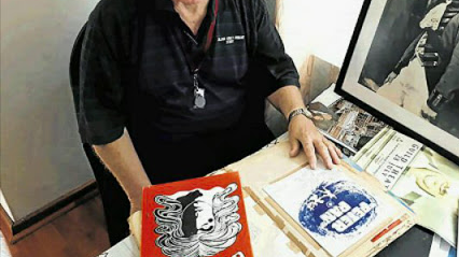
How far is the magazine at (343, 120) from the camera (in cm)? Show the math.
Edge pixels: (317, 96), (368, 141)
Real span: about 18.8 cm
Span in the image = sqrt((368 - 317)^2 + (141 - 96)^2) = 68 px
Focal length: about 470 px
Depth = focal length * real span / span in the image = 470 * 18.8 / 68 = 129.9 cm
